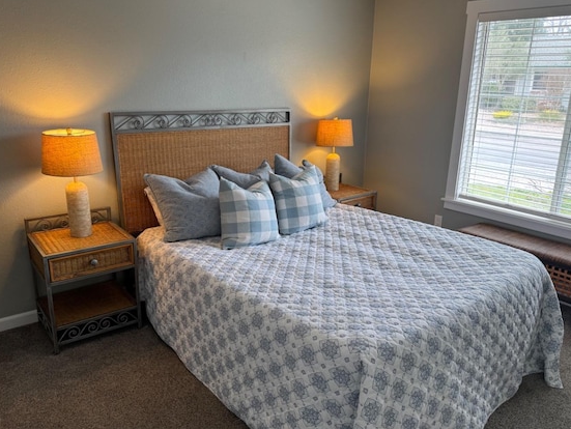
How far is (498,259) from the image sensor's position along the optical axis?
2.53m

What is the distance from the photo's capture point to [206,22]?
3.28m

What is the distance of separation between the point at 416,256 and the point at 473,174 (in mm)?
1634

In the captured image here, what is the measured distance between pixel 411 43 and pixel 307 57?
981 mm

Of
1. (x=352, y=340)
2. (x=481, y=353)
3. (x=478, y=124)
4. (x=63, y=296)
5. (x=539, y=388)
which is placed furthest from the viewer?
(x=478, y=124)

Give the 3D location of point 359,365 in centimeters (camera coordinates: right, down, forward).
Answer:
(27, 55, 163)

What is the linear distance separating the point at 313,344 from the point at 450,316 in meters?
0.62

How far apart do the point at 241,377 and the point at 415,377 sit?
80 cm

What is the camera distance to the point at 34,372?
8.13ft

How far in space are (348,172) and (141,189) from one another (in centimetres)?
220

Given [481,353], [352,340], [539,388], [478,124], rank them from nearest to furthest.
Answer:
[352,340] → [481,353] → [539,388] → [478,124]

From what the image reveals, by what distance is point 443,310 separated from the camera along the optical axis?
196 centimetres

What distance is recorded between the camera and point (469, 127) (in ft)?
12.5

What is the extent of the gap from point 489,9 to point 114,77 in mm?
2848

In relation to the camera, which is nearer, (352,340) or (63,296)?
(352,340)

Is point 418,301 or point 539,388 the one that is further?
point 539,388

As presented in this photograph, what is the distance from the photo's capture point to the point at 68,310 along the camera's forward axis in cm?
283

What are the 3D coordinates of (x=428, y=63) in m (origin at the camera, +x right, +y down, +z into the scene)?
(1.27, -1.34, 3.99)

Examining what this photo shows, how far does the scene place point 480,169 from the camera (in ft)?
12.5

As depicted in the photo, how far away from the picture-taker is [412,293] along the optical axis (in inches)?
83.9

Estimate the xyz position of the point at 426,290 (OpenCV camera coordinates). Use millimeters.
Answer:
(678, 366, 2163)

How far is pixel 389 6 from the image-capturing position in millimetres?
4206

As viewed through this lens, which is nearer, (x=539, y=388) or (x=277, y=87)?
(x=539, y=388)
